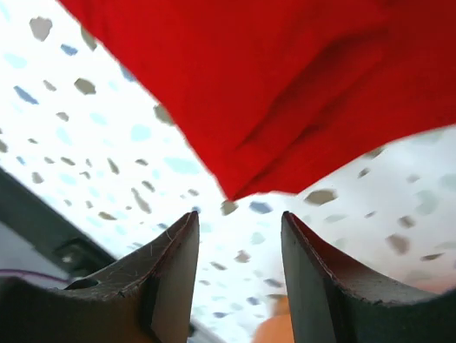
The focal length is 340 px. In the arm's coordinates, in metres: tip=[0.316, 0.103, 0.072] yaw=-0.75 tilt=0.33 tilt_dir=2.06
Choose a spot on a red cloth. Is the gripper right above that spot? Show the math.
Red cloth: at (344, 63)
Spot straight below the gripper: (269, 146)
Offset right in the image ~ 0.030 m
Offset up in the image ~ 0.050 m
Image right, in the arm's axes = (cos(yaw), sin(yaw)) = (cos(-0.75), sin(-0.75)) = (0.732, -0.682)
Image up, in the arm's axes = (-sin(yaw), cos(yaw)) = (0.682, 0.732)
Move = offset right * image right + offset up * image up = 0.030 * (0.732, -0.682) + 0.050 * (0.682, 0.732) = (0.056, 0.016) m
Target = tip + move = (0.316, 0.103) + (0.056, 0.016) = (0.372, 0.119) m
Length of the move = sqrt(0.056**2 + 0.016**2) = 0.058 m
Lined up (within 0.02 m)? 0.058 >= 0.02, so no
